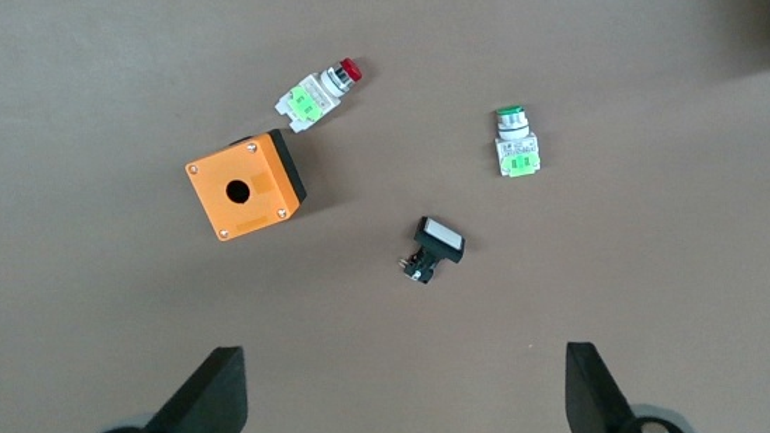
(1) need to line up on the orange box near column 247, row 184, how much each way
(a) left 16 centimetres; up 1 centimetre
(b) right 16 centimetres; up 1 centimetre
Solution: (a) left 16 centimetres; up 1 centimetre
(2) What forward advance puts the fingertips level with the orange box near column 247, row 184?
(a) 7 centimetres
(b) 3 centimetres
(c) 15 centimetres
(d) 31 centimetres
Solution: (d) 31 centimetres
